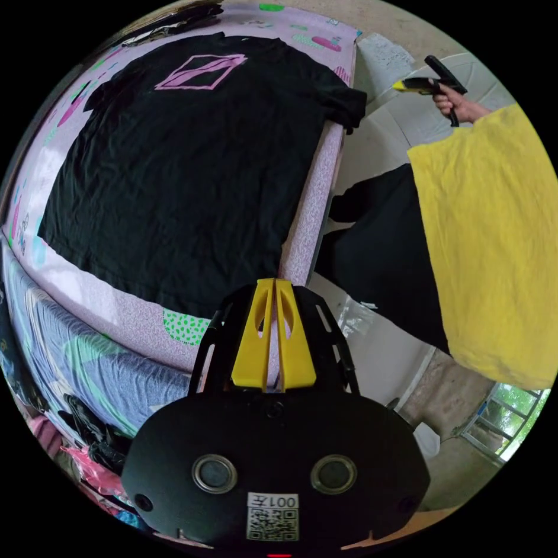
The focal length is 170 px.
From the camera, how far is the spot at (x=374, y=152) (cm)? Just the number.
83.5
From the camera, how far is the spot at (x=396, y=391) (cm)? Just the number.
189.1
From the camera, how far is the spot at (x=390, y=372) (cm)? Just the number.
166.0
From the camera, how far is the spot at (x=295, y=185) (cm)? Just the number.
24.0
From the camera, how far is the spot at (x=218, y=269) (cm)? Just the number.
24.1
From the camera, how far is the spot at (x=198, y=293) (cm)? Just the number.
24.2
For this image, determine the depth of the spot at (x=156, y=274). I need it in cm. Just the number.
22.3
